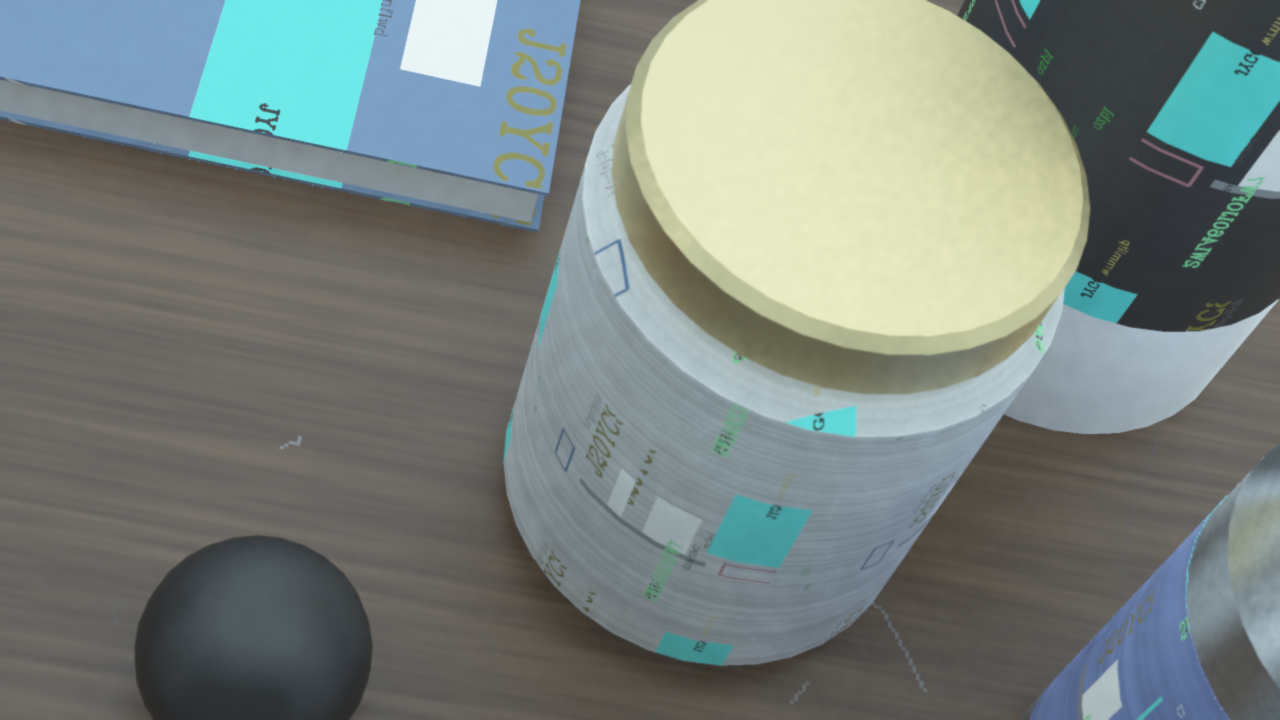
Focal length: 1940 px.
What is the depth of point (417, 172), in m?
0.407
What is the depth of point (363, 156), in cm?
40.2
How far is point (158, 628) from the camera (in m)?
0.316
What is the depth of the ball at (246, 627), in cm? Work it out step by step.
Physical size ~ 3.8 cm
Opposite edges: (138, 627), (369, 627)
Size in pixels = 369 - 138 = 231 px
Distance = focal length * physical size / size in pixels = 1940 * 3.8 / 231 = 31.9 cm
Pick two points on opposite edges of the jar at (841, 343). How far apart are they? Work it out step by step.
Physical size ~ 7.7 cm
Opposite edges: (561, 247), (1011, 402)
Size in pixels = sqrt((1011 - 561)**2 + (402 - 247)**2) = 476 px
